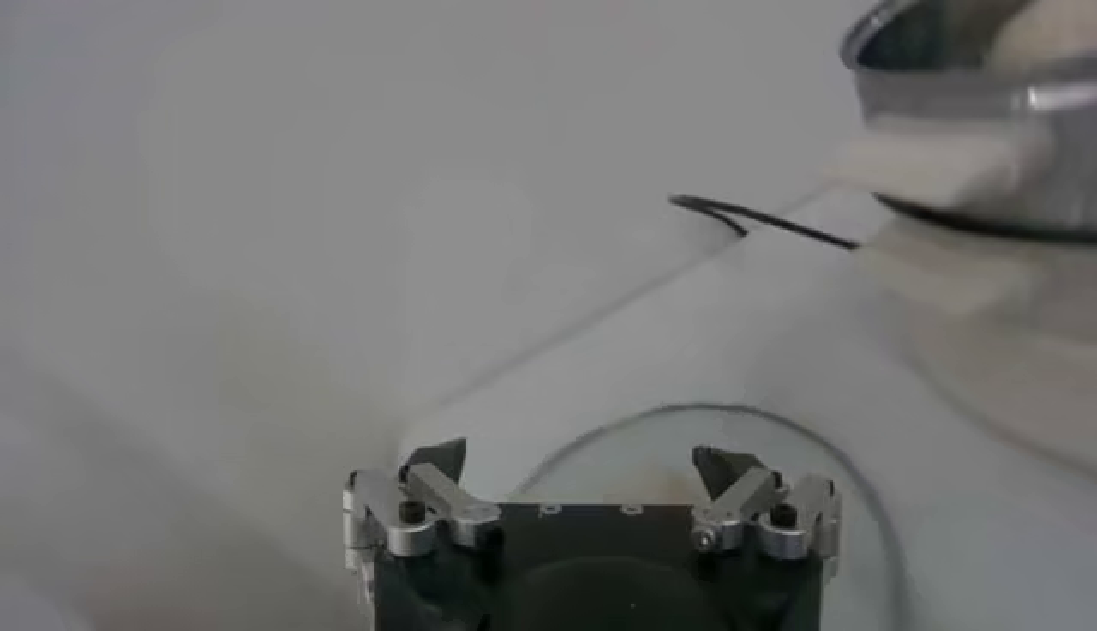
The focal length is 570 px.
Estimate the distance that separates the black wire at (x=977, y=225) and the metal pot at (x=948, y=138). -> 0.043m
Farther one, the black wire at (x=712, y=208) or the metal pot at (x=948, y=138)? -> the black wire
